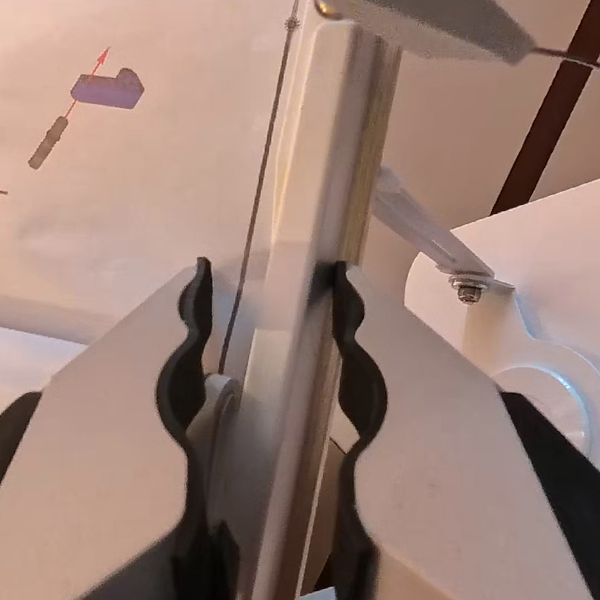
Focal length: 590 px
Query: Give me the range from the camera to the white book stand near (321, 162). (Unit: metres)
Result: 0.136 m
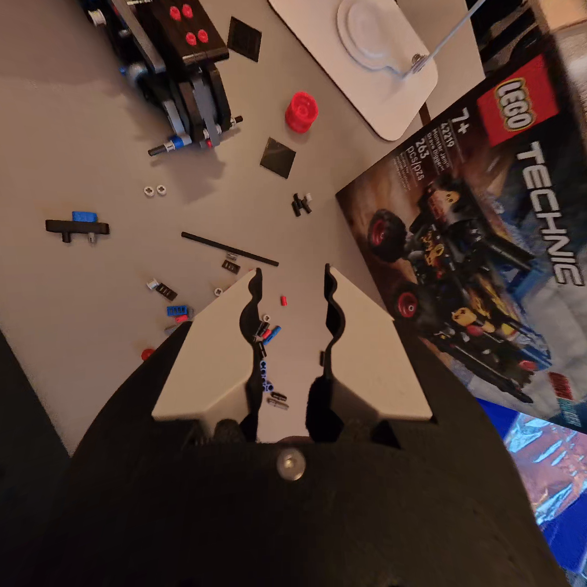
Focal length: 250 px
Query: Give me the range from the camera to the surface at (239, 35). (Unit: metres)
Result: 0.250 m
